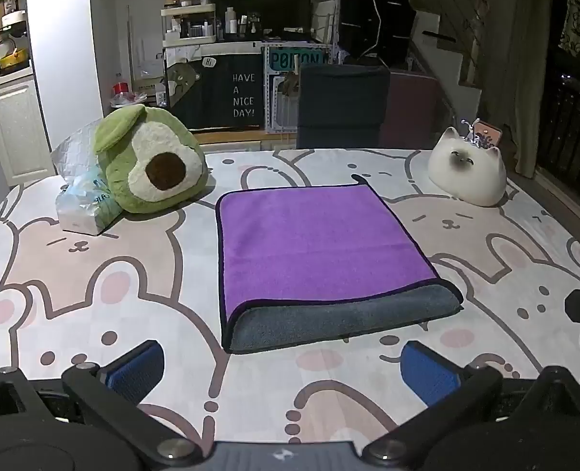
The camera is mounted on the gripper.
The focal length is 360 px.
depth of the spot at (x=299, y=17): 2.11 m
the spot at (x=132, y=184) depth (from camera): 0.51 m
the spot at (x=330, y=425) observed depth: 0.29 m
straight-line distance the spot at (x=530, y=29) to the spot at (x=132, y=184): 3.13 m
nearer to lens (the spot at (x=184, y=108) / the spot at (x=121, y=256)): the spot at (x=121, y=256)
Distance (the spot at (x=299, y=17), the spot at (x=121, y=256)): 2.25 m
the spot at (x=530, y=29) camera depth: 2.06 m
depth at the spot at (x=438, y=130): 2.35 m
